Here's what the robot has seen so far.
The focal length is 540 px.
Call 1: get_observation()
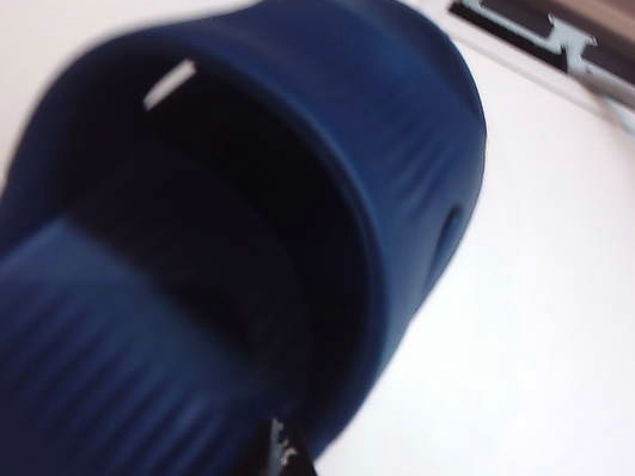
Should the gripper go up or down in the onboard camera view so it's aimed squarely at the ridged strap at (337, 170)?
up
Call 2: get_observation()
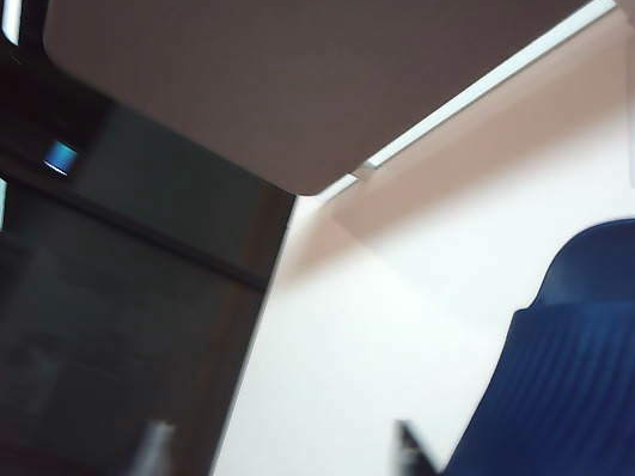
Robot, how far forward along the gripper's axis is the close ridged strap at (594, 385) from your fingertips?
around 6.3cm
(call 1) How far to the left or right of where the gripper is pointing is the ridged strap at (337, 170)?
right 0.9cm
